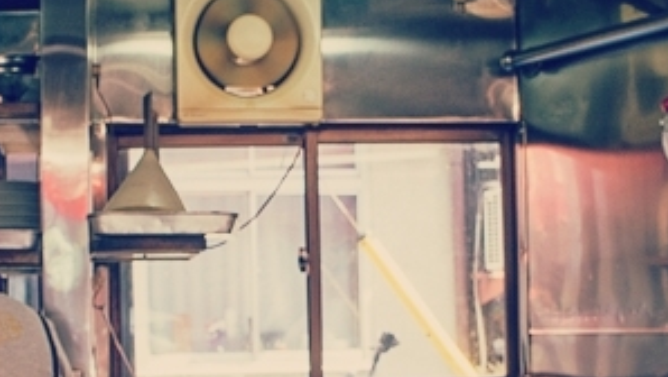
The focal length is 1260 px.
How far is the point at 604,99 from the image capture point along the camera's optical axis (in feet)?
15.0

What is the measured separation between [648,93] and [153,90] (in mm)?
1829

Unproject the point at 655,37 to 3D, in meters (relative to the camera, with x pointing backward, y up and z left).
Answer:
(-4.37, 0.52, -1.11)

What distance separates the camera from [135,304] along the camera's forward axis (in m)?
4.88

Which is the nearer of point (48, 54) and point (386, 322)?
point (48, 54)

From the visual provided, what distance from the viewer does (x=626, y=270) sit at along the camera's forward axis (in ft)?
14.6

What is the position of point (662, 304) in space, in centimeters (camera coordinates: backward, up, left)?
(-430, -40, -113)

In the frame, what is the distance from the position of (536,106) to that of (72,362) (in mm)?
2099

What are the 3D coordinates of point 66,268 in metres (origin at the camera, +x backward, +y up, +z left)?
(-3.78, -0.24, 0.80)

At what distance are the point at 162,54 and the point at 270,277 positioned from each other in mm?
951

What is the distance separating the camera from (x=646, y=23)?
14.2 feet

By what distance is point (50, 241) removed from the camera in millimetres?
3768

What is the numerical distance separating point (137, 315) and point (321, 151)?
0.96m

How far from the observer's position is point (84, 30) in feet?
12.7

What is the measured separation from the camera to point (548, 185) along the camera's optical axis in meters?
4.84

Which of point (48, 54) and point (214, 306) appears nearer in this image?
point (48, 54)

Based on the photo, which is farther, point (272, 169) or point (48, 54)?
point (272, 169)

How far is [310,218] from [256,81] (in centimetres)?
56

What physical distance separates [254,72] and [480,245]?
1.12 m

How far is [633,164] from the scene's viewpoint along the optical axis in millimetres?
4456

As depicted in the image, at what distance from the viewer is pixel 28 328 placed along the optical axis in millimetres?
2624
